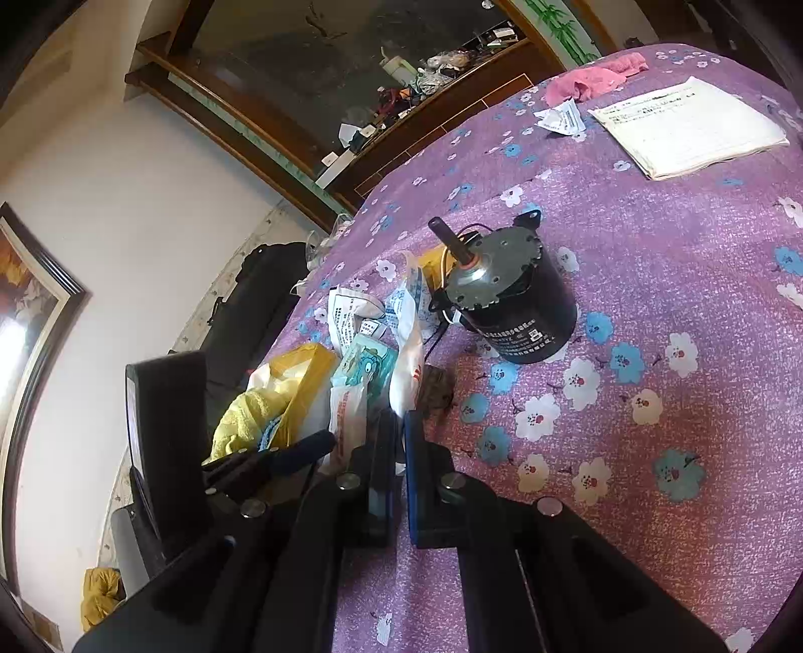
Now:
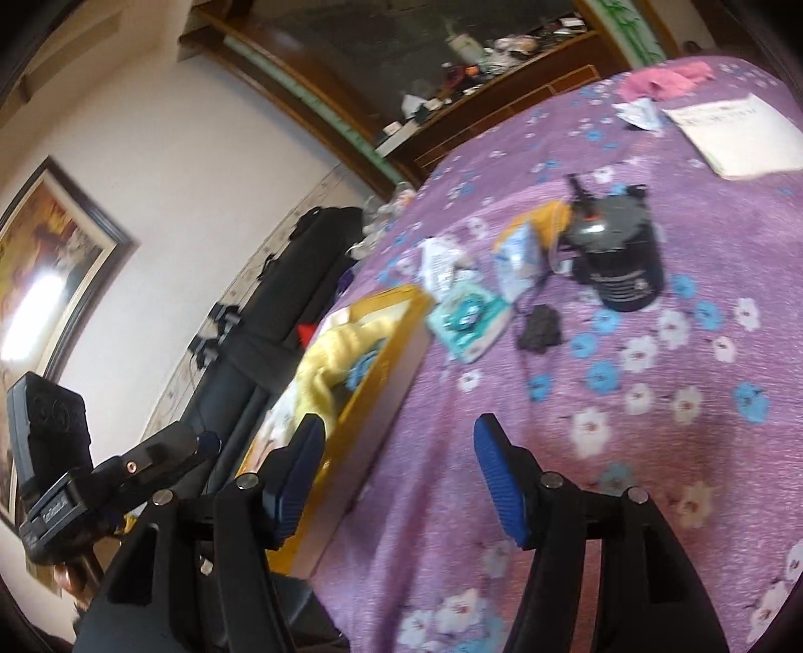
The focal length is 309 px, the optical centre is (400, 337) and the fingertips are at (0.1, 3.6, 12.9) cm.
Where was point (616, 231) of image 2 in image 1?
[496, 278]
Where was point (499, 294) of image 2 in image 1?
[395, 348]
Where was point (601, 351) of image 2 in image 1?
[494, 415]
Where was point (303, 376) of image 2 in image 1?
[217, 446]
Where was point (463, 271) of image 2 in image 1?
[368, 322]
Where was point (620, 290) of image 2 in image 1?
[512, 344]
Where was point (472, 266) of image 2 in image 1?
[377, 315]
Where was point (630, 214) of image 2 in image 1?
[518, 252]
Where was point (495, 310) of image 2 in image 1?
[387, 367]
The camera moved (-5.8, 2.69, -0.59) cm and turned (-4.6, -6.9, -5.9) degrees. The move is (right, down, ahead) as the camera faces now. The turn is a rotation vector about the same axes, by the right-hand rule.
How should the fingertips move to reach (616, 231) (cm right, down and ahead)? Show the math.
In image 1: (496, 278)
Lens distortion: too large to triangulate
Depth by eye: about 13.6 cm
Right of the camera: about 12.2 cm
Down from the camera: about -6.0 cm
Offset = (right, down, depth) - fingertips = (12.2, -6.0, 13.6) - (0.1, 3.6, 12.9) = (12.1, -9.6, 0.7) cm
Between the fingers? no
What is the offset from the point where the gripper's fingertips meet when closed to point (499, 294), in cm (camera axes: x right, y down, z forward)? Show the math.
In image 1: (395, 348)
Lens distortion: small
Without the rotation = (395, 348) rotated by (4.6, 6.9, 5.9) degrees = (432, 325)
Shift in x = 432 - 499 = -67 px
Pixels from centre = 432 - 400 = 32 px
Depth = (focal length * move right - pixels from centre * move ahead) / shift = (309 * (-5.8) - 32 * (-0.59)) / (-67) = (-1792.2 - (-18.88)) / (-67) = -1773.32 / (-67) = 26.5 cm
Right of the camera: about 8.8 cm
Down from the camera: about -3.9 cm
Offset = (right, down, depth) - fingertips = (8.8, -3.9, 26.5) - (0.1, 3.6, 12.9) = (8.7, -7.5, 13.6) cm
Between the fingers? no
